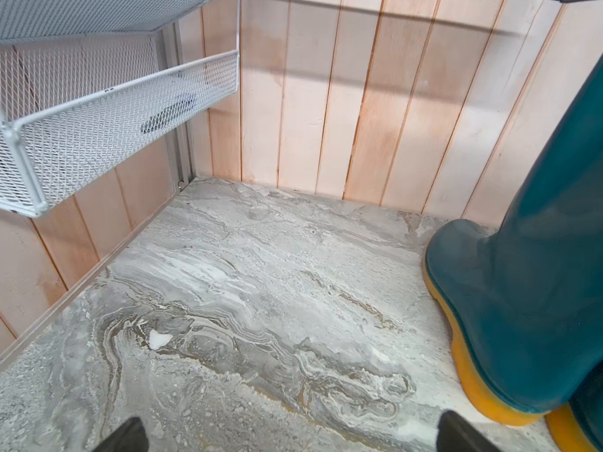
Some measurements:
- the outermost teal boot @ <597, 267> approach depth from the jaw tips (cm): 7.8
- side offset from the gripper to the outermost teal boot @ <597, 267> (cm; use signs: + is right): 16.5
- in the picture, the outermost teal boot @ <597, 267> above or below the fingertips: above
